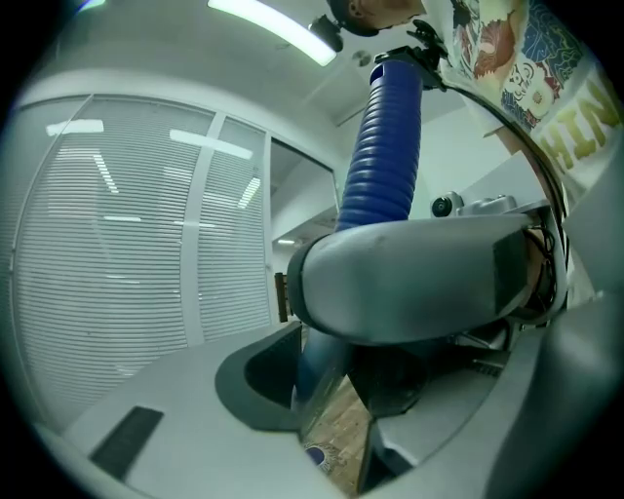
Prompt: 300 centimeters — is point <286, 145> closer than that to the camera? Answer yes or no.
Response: Yes

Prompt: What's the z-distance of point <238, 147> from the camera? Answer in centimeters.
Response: About 91.7 centimeters.

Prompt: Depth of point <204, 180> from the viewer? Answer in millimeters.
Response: Close to 718 millimeters.

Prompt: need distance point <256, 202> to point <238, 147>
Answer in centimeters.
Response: Roughly 49.3 centimeters.

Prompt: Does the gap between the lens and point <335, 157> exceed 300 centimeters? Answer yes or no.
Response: No

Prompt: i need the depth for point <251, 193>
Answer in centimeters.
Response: It's 93.5 centimeters away.

